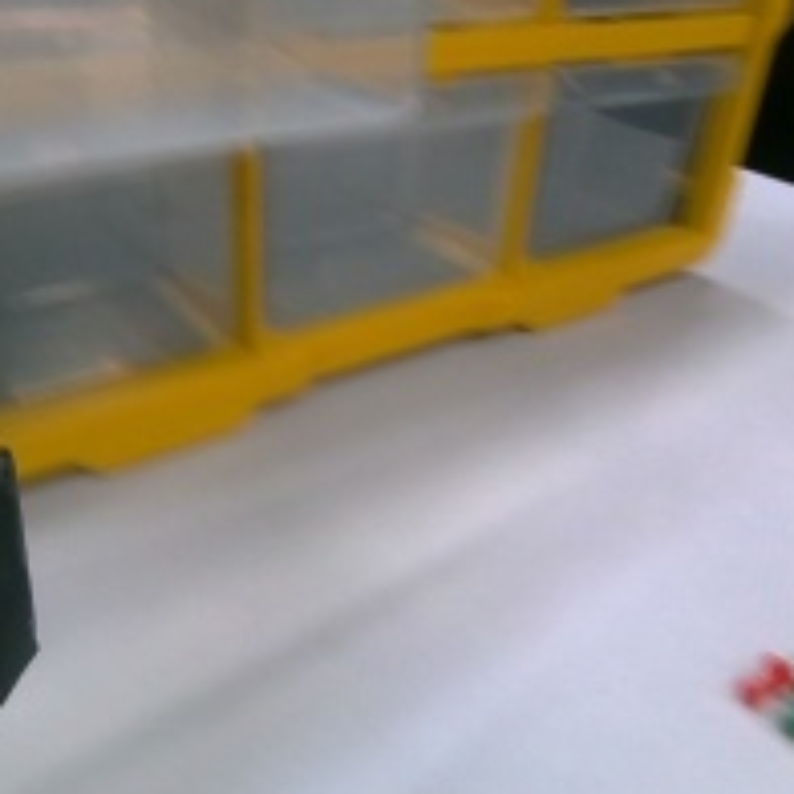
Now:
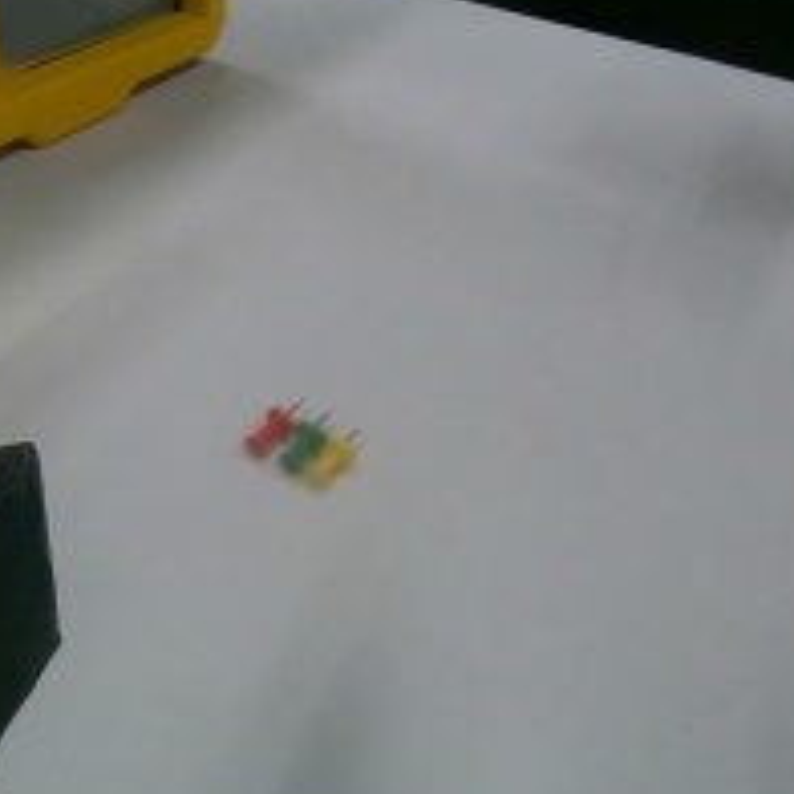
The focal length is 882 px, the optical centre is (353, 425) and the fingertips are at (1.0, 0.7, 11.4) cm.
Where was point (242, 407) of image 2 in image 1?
[731, 644]
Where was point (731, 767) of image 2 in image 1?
out of view
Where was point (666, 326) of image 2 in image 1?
out of view
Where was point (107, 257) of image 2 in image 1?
[590, 452]
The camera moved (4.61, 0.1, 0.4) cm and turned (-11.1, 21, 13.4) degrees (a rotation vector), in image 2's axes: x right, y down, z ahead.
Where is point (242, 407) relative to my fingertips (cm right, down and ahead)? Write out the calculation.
Match in image 1: (731, 644)
Lens distortion: small
Without the rotation = (731, 644) rotated by (11.1, -21, -13.4) degrees = (401, 410)
Shift in x = 401 - 242 = 159 px
Pixels from centre = 401 - 353 = 48 px
Depth = (focal length * move right - pixels from centre * move ahead) / shift = (882 * 4.61 - 48 * 0.4) / 159 = (4066.02 - 19.2) / 159 = 4046.82 / 159 = 25.5 cm
Right of the camera = (x - centre x) * depth / focal length = (242 - 353) * 25.5 / 882 = -3.2 cm
Down from the camera = (y - centre y) * depth / focal length = (407 - 425) * 25.5 / 882 = -0.5 cm
Offset = (right, down, depth) - fingertips = (-3.2, -0.5, 25.5) - (1.0, 0.7, 11.4) = (-4.2, -1.2, 14.1) cm
If I closed now, would that point be between the fingertips? no
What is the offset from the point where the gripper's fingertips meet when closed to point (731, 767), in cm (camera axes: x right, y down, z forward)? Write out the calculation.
Match in image 1: out of view, so can't triangulate
Depth: about 18.8 cm
Right of the camera = (x - centre x) * depth / focal length = (731 - 353) * 18.8 / 882 = 8.1 cm
Down from the camera = (y - centre y) * depth / focal length = (767 - 425) * 18.8 / 882 = 7.3 cm
Offset = (right, down, depth) - fingertips = (8.1, 7.3, 18.8) - (1.0, 0.7, 11.4) = (7.1, 6.6, 7.4) cm
If I closed now, would that point be between the fingertips? no
